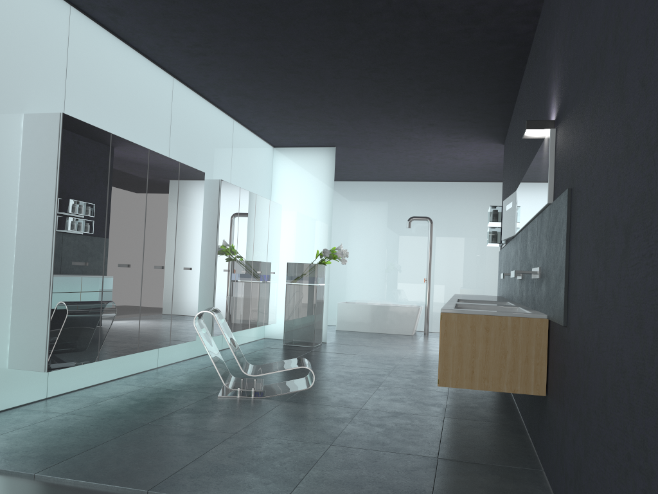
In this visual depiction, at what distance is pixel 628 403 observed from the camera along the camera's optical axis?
2016 millimetres

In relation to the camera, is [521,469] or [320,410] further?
[320,410]

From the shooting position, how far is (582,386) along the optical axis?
9.18ft

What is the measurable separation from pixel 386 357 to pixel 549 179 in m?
5.76

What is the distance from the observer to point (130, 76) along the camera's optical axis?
256 inches

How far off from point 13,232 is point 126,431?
2.00m

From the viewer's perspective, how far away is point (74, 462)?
12.1 ft

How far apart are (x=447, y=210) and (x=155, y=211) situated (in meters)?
9.27

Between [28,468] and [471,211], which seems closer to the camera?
[28,468]

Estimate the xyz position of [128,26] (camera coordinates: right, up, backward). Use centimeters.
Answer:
(-209, 243, -594)

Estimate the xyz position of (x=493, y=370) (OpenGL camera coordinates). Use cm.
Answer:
(115, -78, -400)

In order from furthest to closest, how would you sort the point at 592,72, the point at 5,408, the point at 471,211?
the point at 471,211 → the point at 5,408 → the point at 592,72

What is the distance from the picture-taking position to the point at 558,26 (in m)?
4.08

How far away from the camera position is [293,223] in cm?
1114

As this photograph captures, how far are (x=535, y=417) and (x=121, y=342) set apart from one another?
13.2 ft

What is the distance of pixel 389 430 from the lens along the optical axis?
15.8 feet

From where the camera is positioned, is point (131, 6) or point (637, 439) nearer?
point (637, 439)

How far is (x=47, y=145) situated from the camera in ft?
16.1

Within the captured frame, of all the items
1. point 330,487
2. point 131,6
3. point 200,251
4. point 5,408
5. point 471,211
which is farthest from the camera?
point 471,211

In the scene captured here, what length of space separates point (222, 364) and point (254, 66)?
11.7 ft

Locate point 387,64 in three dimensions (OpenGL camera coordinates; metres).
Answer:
(0.68, 2.28, -6.66)

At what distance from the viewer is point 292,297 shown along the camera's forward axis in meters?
10.3

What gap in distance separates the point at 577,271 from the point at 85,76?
198 inches
